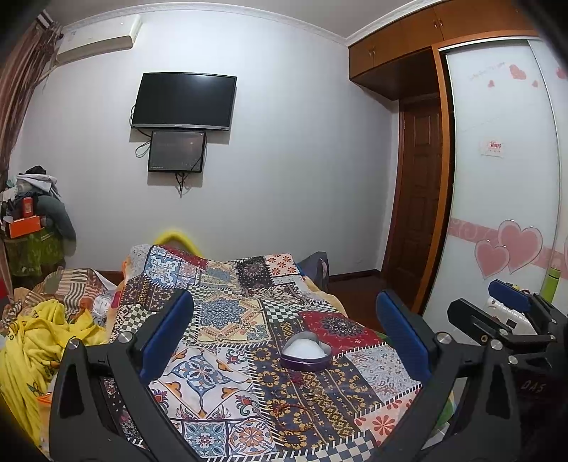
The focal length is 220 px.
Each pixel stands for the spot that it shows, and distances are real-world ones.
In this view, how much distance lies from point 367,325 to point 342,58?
8.032ft

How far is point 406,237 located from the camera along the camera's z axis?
1945 mm

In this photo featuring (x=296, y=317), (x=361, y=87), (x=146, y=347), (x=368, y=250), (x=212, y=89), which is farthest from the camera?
(x=368, y=250)

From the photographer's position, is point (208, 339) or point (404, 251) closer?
point (208, 339)

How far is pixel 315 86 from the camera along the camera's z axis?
1.601m

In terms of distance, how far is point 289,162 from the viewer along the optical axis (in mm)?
1677

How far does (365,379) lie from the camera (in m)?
0.309

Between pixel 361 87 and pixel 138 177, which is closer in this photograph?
pixel 138 177

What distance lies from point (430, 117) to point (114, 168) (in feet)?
8.934

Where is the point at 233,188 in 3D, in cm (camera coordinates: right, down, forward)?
(-37.6, -29.8, 155.8)

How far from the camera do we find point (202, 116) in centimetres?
128.3

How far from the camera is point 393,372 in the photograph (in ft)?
1.034

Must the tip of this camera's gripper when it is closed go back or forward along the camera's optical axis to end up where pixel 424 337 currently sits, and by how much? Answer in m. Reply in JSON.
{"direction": "back", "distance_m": 0.060}

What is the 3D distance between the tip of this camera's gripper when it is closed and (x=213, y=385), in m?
0.283

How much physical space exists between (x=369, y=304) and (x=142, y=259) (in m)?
1.782

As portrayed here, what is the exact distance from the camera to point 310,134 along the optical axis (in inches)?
66.52

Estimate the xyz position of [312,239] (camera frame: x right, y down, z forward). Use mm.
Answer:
(246, 89, 1917)

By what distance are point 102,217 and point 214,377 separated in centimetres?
156.4

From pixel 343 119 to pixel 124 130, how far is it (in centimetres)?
183.1

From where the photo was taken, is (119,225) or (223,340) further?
(119,225)

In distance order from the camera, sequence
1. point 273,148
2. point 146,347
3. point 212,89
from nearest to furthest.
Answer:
point 146,347
point 212,89
point 273,148

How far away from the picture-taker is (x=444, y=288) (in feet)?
3.297

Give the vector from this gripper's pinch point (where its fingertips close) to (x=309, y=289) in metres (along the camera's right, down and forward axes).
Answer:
(0.098, 0.210, 0.737)

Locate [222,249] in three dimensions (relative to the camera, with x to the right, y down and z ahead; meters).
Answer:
(-0.479, 0.154, 1.623)

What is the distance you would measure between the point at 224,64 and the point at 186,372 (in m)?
1.845

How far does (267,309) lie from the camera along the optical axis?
0.567 m

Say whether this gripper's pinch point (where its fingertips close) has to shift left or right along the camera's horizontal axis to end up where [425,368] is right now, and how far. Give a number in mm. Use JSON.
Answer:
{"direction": "right", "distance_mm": 56}
